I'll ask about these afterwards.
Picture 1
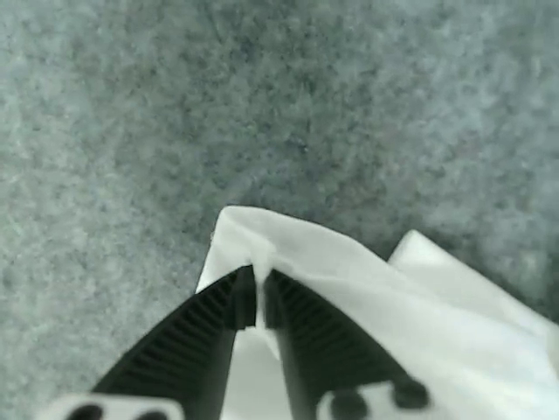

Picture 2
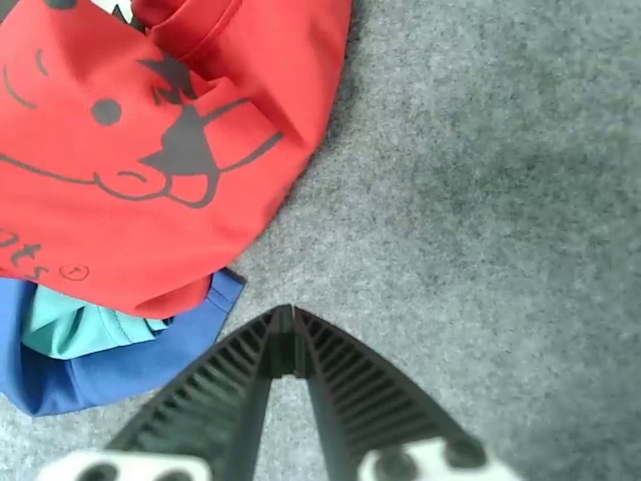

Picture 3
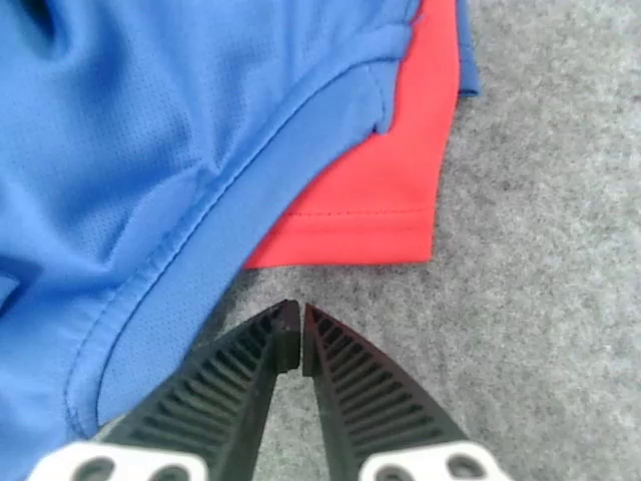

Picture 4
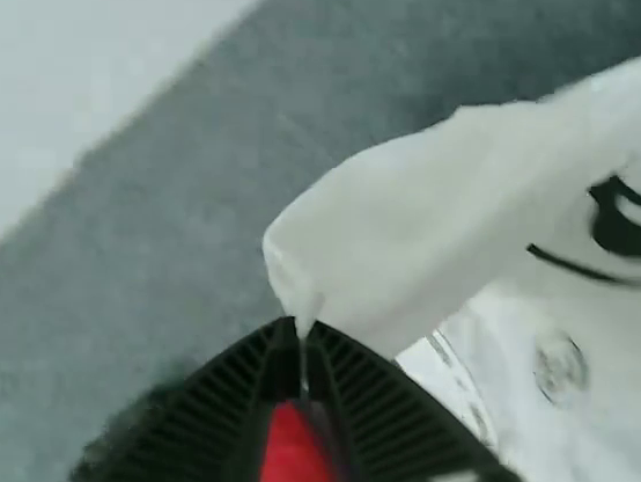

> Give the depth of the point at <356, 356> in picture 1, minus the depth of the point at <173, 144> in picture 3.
-0.040 m
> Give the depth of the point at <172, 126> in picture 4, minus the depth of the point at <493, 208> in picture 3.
0.204 m
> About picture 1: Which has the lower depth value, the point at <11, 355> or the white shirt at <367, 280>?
The white shirt at <367, 280>
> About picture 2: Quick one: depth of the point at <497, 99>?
Approx. 0.204 m
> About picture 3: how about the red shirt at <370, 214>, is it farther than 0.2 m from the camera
No
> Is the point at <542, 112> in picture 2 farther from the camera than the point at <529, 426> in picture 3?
Yes
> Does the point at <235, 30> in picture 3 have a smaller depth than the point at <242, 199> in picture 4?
Yes
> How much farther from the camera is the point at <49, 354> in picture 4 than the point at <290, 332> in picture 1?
0.261 m
